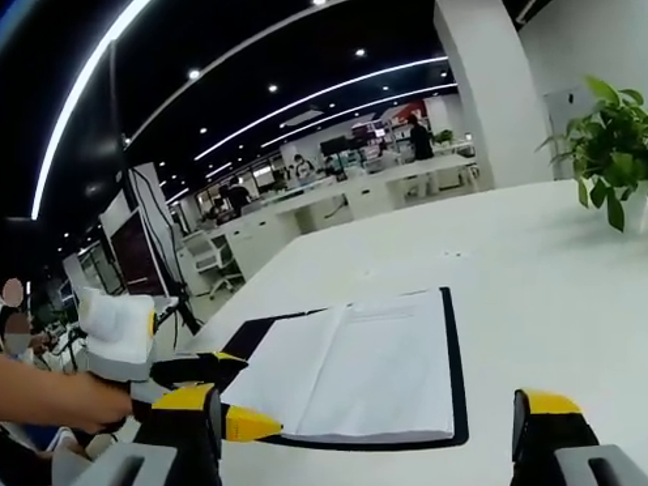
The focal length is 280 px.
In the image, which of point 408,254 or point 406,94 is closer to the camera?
point 408,254

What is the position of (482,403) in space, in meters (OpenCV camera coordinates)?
(0.171, 0.174, 0.228)

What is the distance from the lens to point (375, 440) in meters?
0.24

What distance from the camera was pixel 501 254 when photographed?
1.671 feet

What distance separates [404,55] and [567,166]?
3456 millimetres

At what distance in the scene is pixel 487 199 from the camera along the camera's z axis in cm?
90.9

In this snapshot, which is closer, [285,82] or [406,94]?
[285,82]

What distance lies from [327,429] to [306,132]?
650.3 centimetres

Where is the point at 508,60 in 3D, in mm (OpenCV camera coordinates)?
(1720, -1926, 1843)

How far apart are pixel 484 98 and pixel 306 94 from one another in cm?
360.0

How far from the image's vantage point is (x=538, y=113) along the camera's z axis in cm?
194.0

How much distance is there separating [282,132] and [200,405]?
6388mm

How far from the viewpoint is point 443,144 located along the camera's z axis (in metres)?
4.90

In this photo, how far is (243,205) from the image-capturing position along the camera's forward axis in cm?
494.8

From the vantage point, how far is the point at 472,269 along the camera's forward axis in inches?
19.63

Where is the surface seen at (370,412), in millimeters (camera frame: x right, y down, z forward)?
(49, 193, 269)

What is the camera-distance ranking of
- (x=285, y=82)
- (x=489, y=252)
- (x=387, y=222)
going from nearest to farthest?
(x=489, y=252) → (x=387, y=222) → (x=285, y=82)

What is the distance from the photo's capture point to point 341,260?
0.83 meters

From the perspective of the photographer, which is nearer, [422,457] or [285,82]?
[422,457]

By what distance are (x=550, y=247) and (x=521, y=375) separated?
0.37 metres

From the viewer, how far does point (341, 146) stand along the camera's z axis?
229.65 inches

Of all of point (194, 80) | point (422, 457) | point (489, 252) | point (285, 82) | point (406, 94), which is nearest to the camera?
point (422, 457)

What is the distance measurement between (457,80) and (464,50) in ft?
1.61
